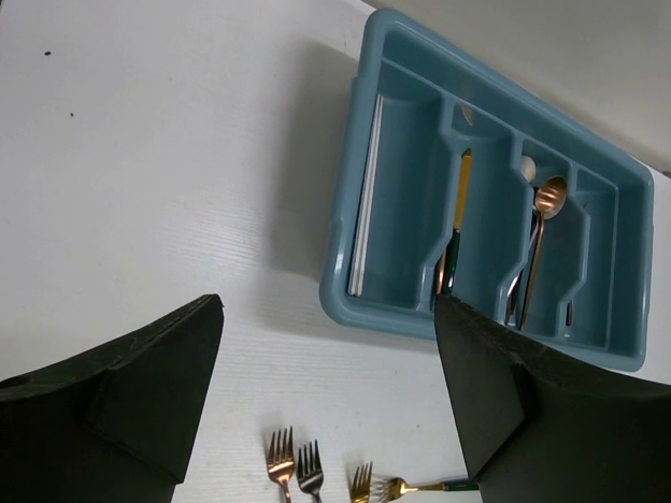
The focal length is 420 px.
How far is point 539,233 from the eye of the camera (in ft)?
1.84

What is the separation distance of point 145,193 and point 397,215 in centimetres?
25.8

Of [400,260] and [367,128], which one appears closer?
[367,128]

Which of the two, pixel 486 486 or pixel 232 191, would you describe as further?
pixel 232 191

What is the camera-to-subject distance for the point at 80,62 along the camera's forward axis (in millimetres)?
350

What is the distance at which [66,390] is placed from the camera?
68 millimetres

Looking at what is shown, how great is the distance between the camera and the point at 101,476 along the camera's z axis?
0.08 m

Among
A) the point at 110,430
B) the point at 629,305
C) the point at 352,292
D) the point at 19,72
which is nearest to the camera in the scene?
the point at 110,430

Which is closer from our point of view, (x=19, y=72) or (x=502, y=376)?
(x=502, y=376)

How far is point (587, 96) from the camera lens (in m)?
0.62

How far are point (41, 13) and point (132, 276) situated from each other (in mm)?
222

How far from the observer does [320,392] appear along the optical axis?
0.43 metres

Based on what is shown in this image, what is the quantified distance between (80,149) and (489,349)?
366mm

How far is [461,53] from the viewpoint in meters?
0.43

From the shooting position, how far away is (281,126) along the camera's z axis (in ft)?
1.42

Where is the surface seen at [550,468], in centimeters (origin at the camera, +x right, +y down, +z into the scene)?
(3.6, 3.7, 6.9)

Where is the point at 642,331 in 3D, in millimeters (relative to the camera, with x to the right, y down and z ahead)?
(428, 112, 572)

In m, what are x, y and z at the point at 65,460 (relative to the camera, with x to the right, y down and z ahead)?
(-0.043, 0.033, 0.067)

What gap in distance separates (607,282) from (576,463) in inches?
26.16

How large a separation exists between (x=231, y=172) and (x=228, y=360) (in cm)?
17.7

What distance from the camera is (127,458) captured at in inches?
3.33

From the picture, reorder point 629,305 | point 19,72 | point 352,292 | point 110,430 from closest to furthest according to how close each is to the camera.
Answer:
point 110,430
point 19,72
point 352,292
point 629,305

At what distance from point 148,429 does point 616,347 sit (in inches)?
26.32
